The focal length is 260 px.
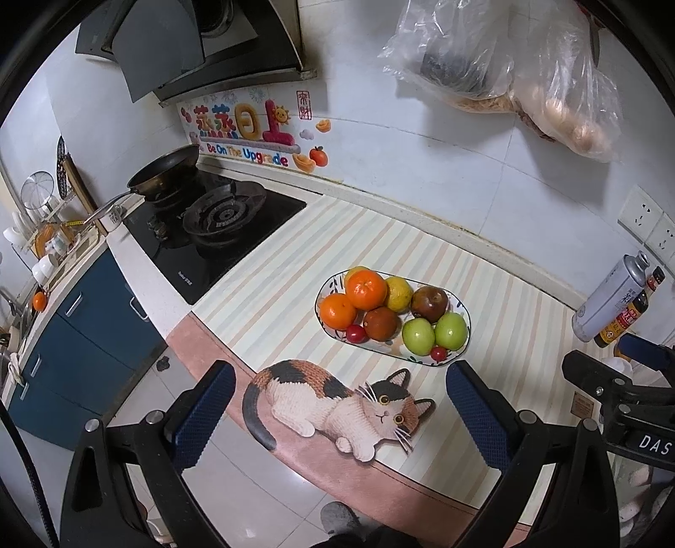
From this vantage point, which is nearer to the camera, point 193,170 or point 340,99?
point 340,99

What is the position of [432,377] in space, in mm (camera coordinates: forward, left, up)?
(391, -154, -151)

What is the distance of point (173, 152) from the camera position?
79.9 cm

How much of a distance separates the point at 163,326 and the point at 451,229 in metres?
0.687

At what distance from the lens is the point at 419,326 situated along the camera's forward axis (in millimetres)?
386

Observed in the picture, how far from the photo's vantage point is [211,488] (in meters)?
0.822

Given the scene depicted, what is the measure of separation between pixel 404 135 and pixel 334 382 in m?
0.492

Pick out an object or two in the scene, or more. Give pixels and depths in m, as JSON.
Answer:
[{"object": "dark reddish fruit", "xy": [382, 324], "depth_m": 0.397}]

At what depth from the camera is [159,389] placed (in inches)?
44.06

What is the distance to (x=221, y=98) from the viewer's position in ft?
2.086

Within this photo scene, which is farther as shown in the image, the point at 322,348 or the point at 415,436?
the point at 322,348

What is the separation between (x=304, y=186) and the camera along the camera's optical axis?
2.406ft

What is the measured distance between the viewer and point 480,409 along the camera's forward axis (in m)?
0.077

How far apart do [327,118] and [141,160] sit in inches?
35.91

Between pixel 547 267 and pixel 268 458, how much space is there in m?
1.231

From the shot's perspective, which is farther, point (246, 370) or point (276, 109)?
point (276, 109)

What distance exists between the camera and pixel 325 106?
0.501 metres

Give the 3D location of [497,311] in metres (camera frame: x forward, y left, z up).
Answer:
(0.454, -0.320, -0.051)
